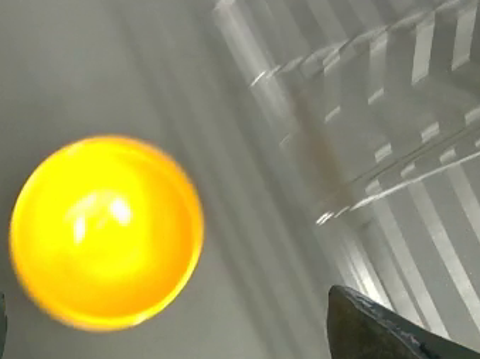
To reach the orange bowl at pixel <106, 218> from the image centre, should the gripper move away from or towards the image's right edge? Answer: away from
If the camera were level and pointing due south, would the dish rack at pixel <446, 178> be toward the east or west? Answer: west
To spot the dish rack at pixel <446, 178> near the end of an edge-to-edge sweep of the photo, should the sweep begin at the left or right edge? Answer: left
